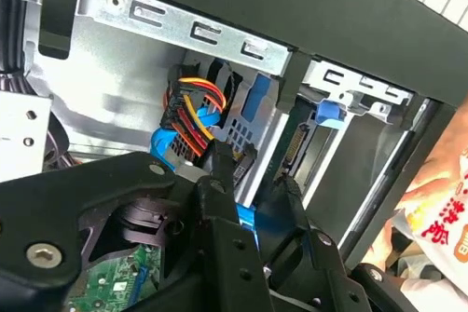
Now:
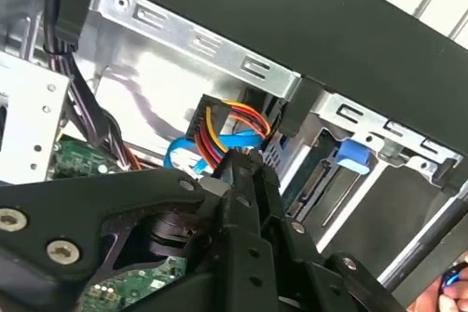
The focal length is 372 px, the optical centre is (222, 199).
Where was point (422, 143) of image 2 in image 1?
[387, 90]
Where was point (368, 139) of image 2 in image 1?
[341, 96]
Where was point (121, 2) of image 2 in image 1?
[115, 1]
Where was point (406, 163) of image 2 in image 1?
[368, 110]
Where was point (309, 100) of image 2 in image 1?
[300, 72]
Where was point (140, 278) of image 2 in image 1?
[100, 286]
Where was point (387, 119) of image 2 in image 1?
[362, 75]
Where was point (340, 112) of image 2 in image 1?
[326, 77]
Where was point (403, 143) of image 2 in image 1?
[372, 94]
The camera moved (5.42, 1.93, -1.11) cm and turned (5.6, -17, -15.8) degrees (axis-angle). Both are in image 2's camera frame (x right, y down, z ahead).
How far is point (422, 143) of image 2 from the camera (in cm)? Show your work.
Same point in image 1: (387, 90)
Lens distortion: small
Corrected for the turn = (387, 90) rotated by (-5.6, 17, 15.8) degrees = (563, 184)
Parallax in x = 563 − 422 = 141 px
Pixels from centre = 563 − 222 = 341 px
Depth = (focal length × move right − pixels from centre × move ahead) / parallax = (372 × 5.42 − 341 × (-1.11)) / 141 = (2016.24 − (-378.51)) / 141 = 2394.75 / 141 = 17.0 cm
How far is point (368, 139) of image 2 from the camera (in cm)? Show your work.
Same point in image 1: (341, 96)
Lens distortion: small
Corrected for the turn = (341, 96) rotated by (-5.6, 17, 15.8) degrees = (498, 178)
Parallax in x = 498 − 368 = 130 px
Pixels from centre = 498 − 222 = 276 px
Depth = (focal length × move right − pixels from centre × move ahead) / parallax = (372 × 5.42 − 276 × (-1.11)) / 130 = (2016.24 − (-306.36)) / 130 = 2322.6 / 130 = 17.9 cm
